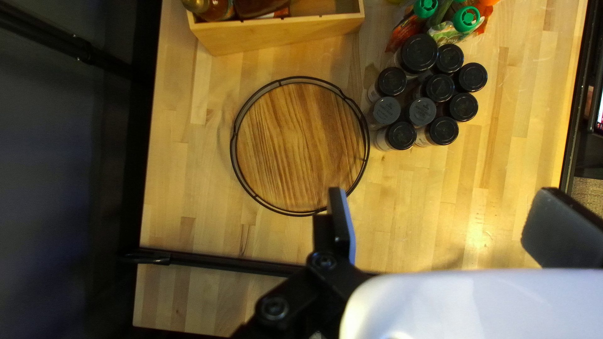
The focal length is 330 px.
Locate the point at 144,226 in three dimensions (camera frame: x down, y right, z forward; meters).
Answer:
(0.095, -0.294, 0.624)

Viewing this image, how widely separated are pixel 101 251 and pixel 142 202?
14.1cm

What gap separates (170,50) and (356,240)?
1.619ft

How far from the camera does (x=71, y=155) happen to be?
0.625 m

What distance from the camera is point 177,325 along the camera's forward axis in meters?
0.633

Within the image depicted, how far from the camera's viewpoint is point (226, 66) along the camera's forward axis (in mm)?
606

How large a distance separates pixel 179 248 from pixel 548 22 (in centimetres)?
79.4

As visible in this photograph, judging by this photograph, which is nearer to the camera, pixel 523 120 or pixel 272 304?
pixel 272 304

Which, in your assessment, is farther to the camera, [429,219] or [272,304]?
[429,219]

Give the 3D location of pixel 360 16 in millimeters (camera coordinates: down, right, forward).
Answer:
(-259, 98, 531)

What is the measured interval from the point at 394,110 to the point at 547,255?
15.12 inches

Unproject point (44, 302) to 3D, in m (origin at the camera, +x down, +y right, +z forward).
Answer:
(0.224, -0.453, 0.585)

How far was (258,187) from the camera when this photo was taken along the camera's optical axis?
1.944 feet

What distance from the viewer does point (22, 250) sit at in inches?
21.12

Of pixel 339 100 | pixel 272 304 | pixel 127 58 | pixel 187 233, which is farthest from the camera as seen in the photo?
pixel 127 58

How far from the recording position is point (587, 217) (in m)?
0.120

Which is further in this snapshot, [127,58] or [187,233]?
[127,58]

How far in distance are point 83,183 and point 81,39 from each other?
0.919 feet

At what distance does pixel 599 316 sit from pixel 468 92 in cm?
49.7

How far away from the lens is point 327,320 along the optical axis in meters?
0.107

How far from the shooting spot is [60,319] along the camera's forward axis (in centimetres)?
62.4

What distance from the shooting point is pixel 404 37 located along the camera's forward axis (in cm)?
52.4

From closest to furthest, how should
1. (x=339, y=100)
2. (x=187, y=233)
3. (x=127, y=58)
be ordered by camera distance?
(x=339, y=100) → (x=187, y=233) → (x=127, y=58)
